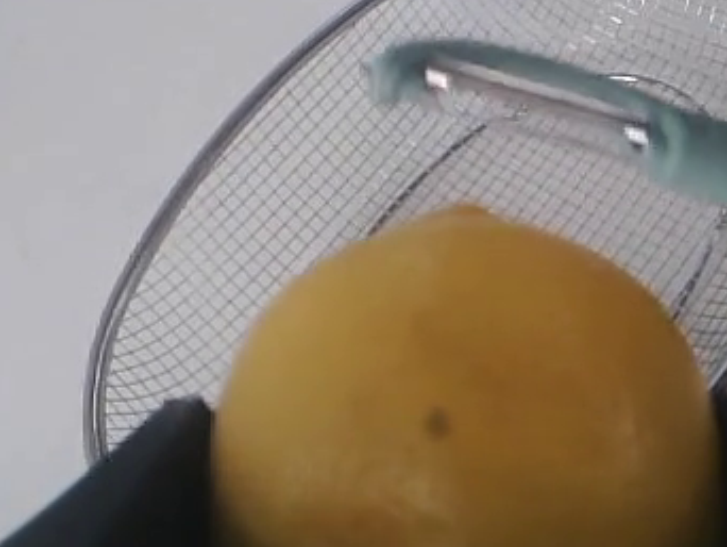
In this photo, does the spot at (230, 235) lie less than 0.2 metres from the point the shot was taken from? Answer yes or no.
no
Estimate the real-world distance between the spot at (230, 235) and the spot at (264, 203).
about 0.019 metres
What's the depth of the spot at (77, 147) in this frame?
about 0.541 metres
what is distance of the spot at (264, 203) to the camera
about 0.427 metres
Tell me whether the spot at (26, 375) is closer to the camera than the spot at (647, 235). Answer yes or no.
no
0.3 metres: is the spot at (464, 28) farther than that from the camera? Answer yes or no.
yes
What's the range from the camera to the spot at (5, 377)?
about 0.474 metres
